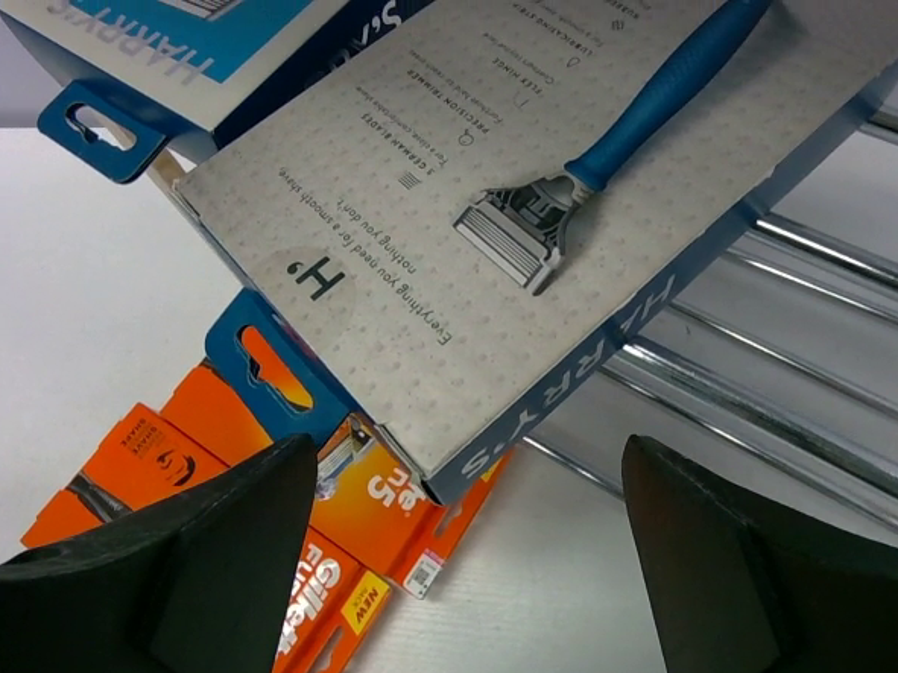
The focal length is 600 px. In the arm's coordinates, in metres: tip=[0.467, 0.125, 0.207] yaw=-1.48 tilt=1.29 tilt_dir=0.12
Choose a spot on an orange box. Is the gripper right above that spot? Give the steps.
Orange box: pixel (373, 512)
Going straight down, the gripper lands at: (457, 437)
Error right in the picture ≈ -0.071 m
Error up in the picture ≈ 0.013 m, after correcting for the viewing angle (in raw pixels, the point is below the landing spot)
Picture right, in the arm's axes = (cos(yaw), sin(yaw)) = (cos(-1.48), sin(-1.48)) = (0.091, -0.996)
Picture up, in the arm's axes = (-sin(yaw), cos(yaw)) = (0.996, 0.091)
Move = error right * picture right + error up * picture up = -0.071 * (0.091, -0.996) + 0.013 * (0.996, 0.091) = (0.006, 0.072) m
New position = tip + move = (0.467, 0.125) + (0.006, 0.072) = (0.473, 0.197) m
Length of the move = sqrt(0.006^2 + 0.072^2) = 0.072 m
Lined up (within 0.02 m)? 0.072 >= 0.02, so no
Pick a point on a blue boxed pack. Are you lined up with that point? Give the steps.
Blue boxed pack: pixel (184, 75)
Going straight down, the gripper lands at: (457, 437)
Error right in the picture ≈ -0.083 m
Error up in the picture ≈ 0.112 m
Picture right, in the arm's axes = (cos(yaw), sin(yaw)) = (cos(-1.48), sin(-1.48)) = (0.091, -0.996)
Picture up, in the arm's axes = (-sin(yaw), cos(yaw)) = (0.996, 0.091)
Move = error right * picture right + error up * picture up = -0.083 * (0.091, -0.996) + 0.112 * (0.996, 0.091) = (0.104, 0.093) m
New position = tip + move = (0.467, 0.125) + (0.104, 0.093) = (0.571, 0.218) m
Length of the move = sqrt(0.104^2 + 0.093^2) = 0.140 m
Lined up (within 0.02 m)? 0.140 >= 0.02, so no
